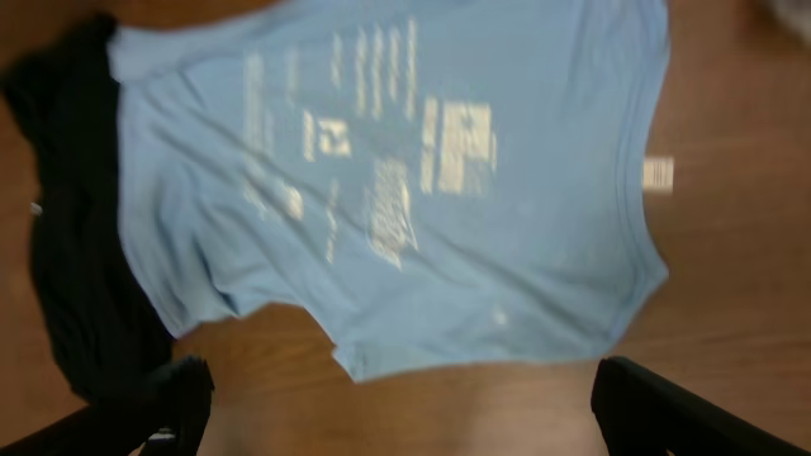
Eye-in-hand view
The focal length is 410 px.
Input: tool tip to the light blue T-shirt @ (384, 147), distance please
Use meters.
Output: about 0.39 metres
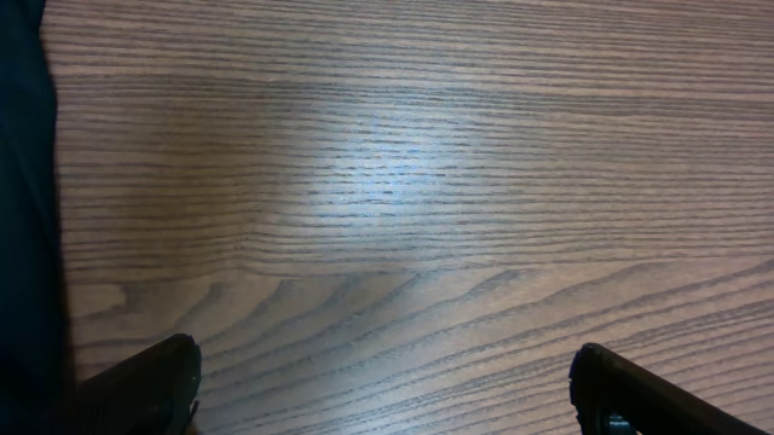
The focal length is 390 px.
Input: tool tip to the large black garment @ (30, 307), distance please
Use meters.
Output: about 0.15 metres
